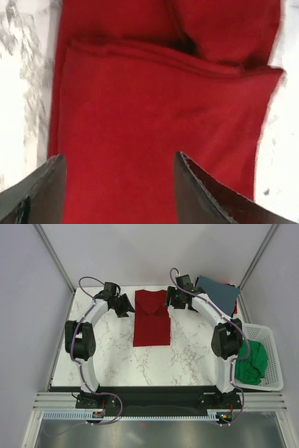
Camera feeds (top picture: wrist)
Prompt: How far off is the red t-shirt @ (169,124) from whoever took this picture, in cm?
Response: The red t-shirt @ (169,124) sits about 27.5 cm away.

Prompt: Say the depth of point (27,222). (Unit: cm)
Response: Approximately 8.4 cm.

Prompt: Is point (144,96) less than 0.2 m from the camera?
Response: No

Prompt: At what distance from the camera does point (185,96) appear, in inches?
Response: I'd say 10.5 in.

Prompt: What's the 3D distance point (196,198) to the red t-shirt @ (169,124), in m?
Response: Just about 0.175 m.

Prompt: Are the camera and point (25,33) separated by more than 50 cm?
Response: No

